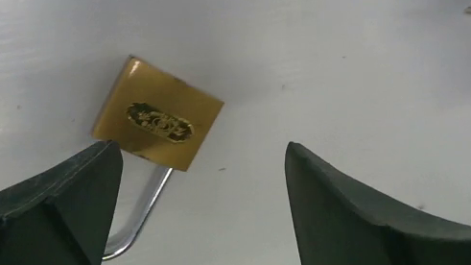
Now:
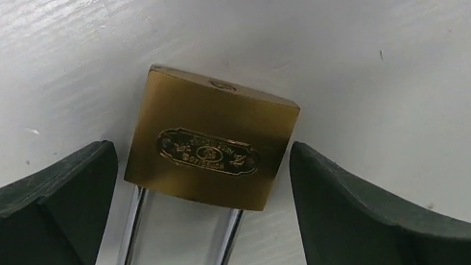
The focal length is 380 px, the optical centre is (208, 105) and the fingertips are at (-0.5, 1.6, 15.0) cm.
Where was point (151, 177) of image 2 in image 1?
[116, 135]
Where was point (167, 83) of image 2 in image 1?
[143, 69]
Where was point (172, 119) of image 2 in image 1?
[143, 93]
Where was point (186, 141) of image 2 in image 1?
[147, 112]
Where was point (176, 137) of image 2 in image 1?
[140, 109]
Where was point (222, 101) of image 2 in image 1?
[177, 88]
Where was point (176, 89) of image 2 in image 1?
[149, 74]
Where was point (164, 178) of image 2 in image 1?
[126, 137]
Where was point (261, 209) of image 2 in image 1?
[185, 170]
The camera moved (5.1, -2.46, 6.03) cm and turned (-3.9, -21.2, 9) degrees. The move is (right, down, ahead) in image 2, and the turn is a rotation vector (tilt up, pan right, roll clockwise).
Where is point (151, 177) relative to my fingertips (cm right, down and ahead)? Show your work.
In image 1: (116, 135)
Lens distortion: small
With the camera's turn undone = (116, 135) rotated by (3.9, 21.2, -9) degrees = (262, 111)
Parallax in x = 262 - 151 = 111 px
Pixels from centre = 262 - 208 = 54 px
Depth = (focal length × move right - pixels from centre × move ahead) / parallax = (380 × 5.1 - 54 × 6.03) / 111 = (1938 - 325.62) / 111 = 1612.38 / 111 = 14.5 cm
Right of the camera = (x - centre x) × depth / focal length = (151 - 208) × 14.5 / 380 = -2.2 cm
Down from the camera = (y - centre y) × depth / focal length = (177 - 105) × 14.5 / 380 = 2.7 cm
Offset = (right, down, depth) - fingertips = (-2.2, 2.7, 14.5) - (-0.5, 1.6, 15.0) = (-1.7, 1.1, -0.5) cm
Is that point where the fingertips would close? yes
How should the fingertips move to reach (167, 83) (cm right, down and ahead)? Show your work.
In image 1: (143, 69)
Lens distortion: small
With the camera's turn undone = (143, 69) rotated by (3.9, 21.2, -9) degrees = (278, 42)
Parallax in x = 278 - 167 = 111 px
Pixels from centre = 278 - 208 = 70 px
Depth = (focal length × move right - pixels from centre × move ahead) / parallax = (380 × 5.1 - 70 × 6.03) / 111 = (1938 - 422.1) / 111 = 1515.9 / 111 = 13.7 cm
Right of the camera = (x - centre x) × depth / focal length = (167 - 208) × 13.7 / 380 = -1.5 cm
Down from the camera = (y - centre y) × depth / focal length = (83 - 105) × 13.7 / 380 = -0.8 cm
Offset = (right, down, depth) - fingertips = (-1.5, -0.8, 13.7) - (-0.5, 1.6, 15.0) = (-1.0, -2.4, -1.3) cm
Is that point where the fingertips would close? no
